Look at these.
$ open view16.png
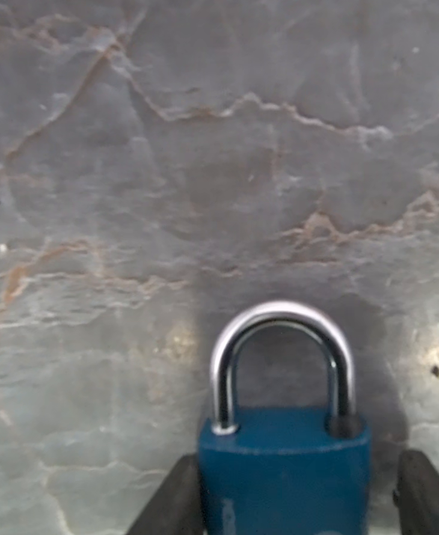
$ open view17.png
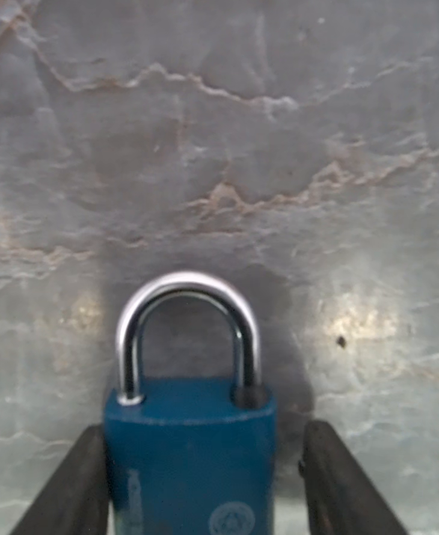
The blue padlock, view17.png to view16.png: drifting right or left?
right
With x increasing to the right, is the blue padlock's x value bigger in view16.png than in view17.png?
yes
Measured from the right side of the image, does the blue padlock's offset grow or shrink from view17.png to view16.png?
shrink
